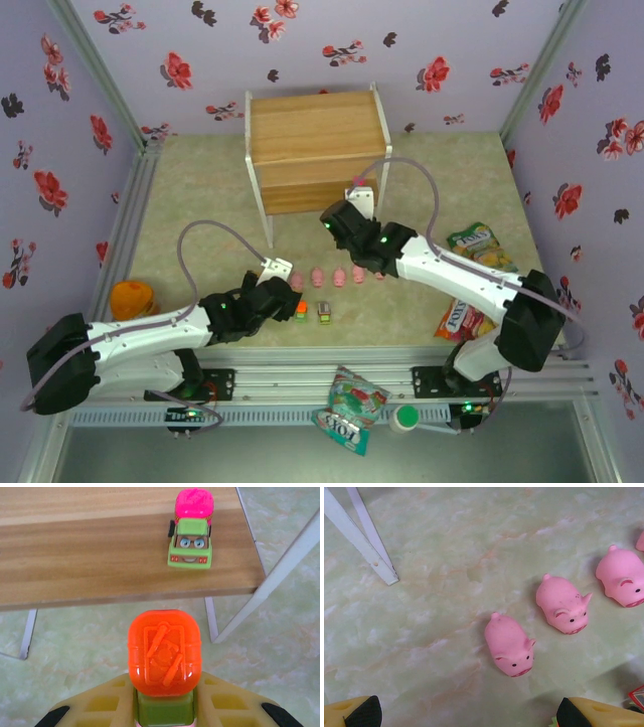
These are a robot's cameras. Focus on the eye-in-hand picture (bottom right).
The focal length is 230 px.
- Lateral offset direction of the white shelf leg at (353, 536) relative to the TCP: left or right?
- Going by the photo, left.
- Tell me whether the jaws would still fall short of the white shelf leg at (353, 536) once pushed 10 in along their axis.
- no
